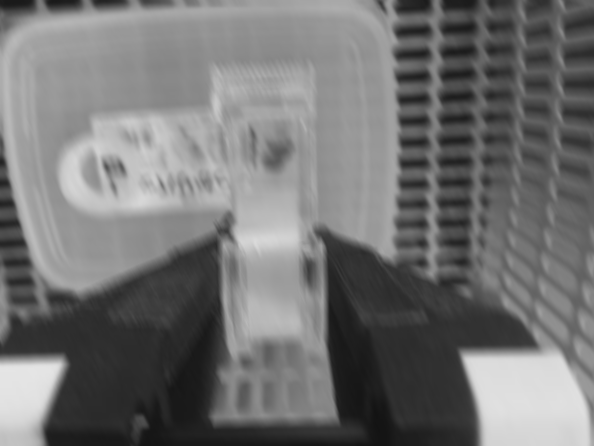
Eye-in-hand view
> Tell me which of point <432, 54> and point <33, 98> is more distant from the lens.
Point <432, 54>
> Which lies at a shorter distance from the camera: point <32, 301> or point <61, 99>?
Point <61, 99>
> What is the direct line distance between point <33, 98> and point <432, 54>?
24.4 centimetres
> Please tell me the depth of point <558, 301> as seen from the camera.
35.1 centimetres
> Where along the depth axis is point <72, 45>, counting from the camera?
30.6 centimetres
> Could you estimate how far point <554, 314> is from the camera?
35.6 centimetres
